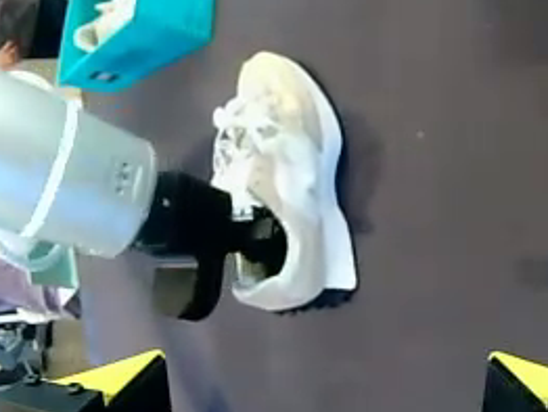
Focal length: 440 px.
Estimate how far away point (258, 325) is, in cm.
55.0
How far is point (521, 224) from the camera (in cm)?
34.8
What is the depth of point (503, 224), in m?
0.36
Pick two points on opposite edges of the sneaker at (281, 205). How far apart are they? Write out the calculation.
Real size ~ 27.2 cm
Edges: (265, 52), (292, 308)
Apparent size = sqrt((292 - 265)**2 + (308 - 52)**2) = 257 px
